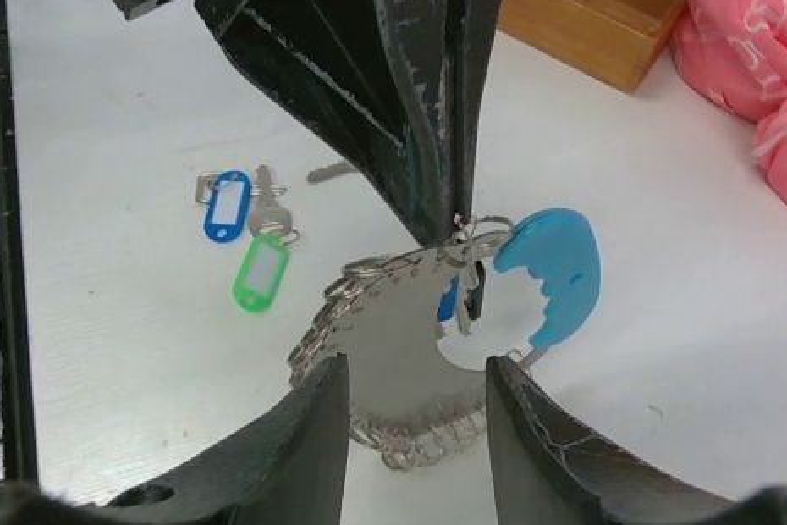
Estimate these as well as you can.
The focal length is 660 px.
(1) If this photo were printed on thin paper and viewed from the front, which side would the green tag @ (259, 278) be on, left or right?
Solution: left
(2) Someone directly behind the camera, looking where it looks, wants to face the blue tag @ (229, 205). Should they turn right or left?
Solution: left
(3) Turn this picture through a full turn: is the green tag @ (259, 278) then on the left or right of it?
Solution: left
